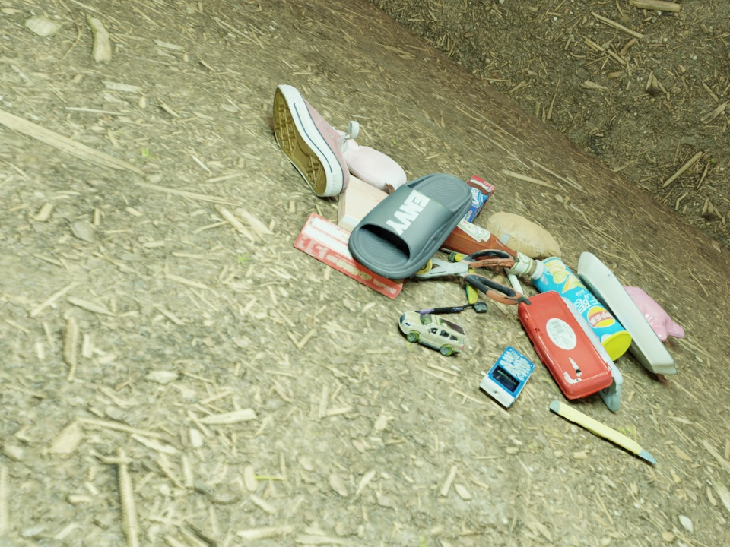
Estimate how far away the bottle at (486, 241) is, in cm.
120.2
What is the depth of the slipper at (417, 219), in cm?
98.2
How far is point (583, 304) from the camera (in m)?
1.181
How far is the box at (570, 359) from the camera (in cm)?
106.9
